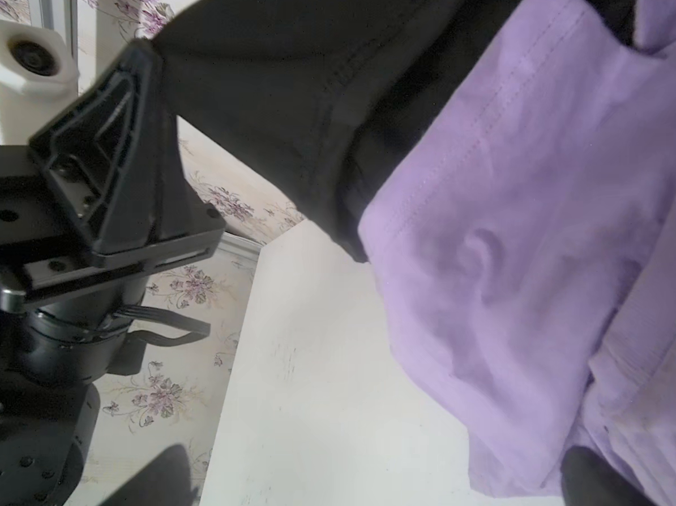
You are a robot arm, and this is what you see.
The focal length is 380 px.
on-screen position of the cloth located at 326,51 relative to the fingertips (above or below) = Above
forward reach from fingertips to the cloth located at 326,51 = 10.8 centimetres
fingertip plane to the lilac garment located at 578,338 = 5.8 centimetres
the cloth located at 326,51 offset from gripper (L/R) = Left by 1.6 centimetres
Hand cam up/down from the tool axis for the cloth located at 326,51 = Up
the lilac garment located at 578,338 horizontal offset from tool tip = Right by 8.4 centimetres
